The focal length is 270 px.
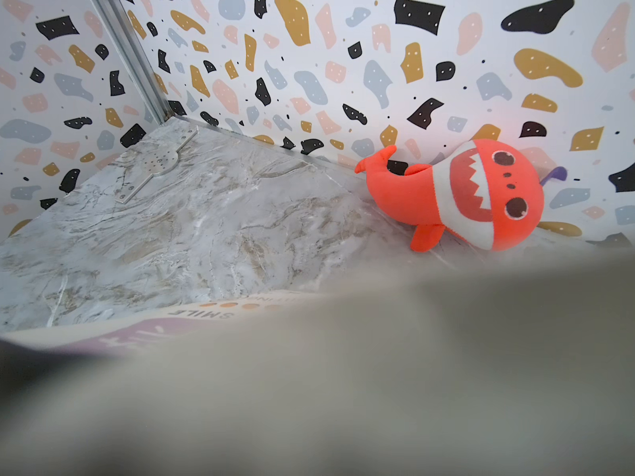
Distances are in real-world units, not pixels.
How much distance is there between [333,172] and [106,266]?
1.176 ft

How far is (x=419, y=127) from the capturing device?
37.8cm

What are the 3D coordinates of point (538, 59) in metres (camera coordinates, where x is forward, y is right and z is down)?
(0.276, 0.224, -0.169)

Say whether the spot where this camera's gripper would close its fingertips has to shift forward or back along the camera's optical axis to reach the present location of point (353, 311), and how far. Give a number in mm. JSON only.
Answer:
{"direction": "forward", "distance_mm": 212}

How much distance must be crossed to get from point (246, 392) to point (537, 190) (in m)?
0.345

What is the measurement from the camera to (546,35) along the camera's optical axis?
0.860ft

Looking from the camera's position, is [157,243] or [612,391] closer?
[612,391]

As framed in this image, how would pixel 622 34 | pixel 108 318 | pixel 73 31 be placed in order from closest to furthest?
pixel 622 34
pixel 108 318
pixel 73 31

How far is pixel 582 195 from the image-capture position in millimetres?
341

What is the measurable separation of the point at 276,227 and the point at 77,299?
269 millimetres

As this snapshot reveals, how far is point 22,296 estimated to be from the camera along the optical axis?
13.35 inches

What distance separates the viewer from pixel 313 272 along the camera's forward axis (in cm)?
34.1

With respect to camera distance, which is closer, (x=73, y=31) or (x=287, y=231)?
(x=287, y=231)

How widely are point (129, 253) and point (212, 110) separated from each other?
0.324m

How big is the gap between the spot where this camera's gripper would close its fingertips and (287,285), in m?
0.240

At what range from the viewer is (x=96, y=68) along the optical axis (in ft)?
1.584

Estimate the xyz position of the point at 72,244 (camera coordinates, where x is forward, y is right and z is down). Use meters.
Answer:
(0.385, -0.366, 0.009)

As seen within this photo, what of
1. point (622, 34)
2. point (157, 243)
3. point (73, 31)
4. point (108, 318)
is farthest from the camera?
point (73, 31)

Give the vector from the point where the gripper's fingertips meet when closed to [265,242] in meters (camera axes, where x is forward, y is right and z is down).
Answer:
(0.277, -0.070, -0.044)

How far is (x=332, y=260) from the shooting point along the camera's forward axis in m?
0.350

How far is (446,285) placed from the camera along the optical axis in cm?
32.3

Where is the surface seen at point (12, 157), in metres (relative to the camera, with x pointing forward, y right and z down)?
(0.424, -0.507, -0.125)

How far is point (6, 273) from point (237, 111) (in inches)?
16.78

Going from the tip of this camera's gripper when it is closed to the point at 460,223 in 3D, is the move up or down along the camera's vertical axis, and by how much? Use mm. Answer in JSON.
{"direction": "up", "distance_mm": 65}

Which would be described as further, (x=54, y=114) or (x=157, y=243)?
(x=54, y=114)

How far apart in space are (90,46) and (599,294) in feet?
2.740

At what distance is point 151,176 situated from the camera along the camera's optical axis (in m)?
0.462
